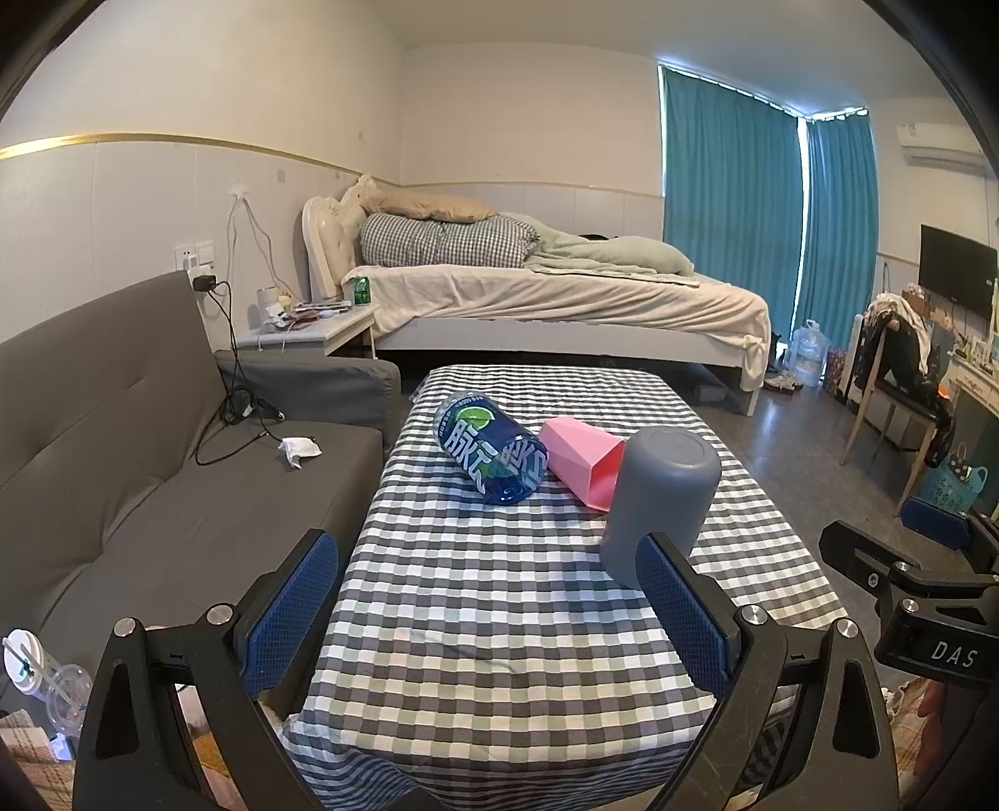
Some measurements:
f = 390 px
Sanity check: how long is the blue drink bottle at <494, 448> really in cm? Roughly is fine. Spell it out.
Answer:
Twelve centimetres
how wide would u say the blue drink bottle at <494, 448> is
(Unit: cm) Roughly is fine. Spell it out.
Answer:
Six centimetres
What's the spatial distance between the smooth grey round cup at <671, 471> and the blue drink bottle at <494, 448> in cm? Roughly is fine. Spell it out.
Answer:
Fourteen centimetres
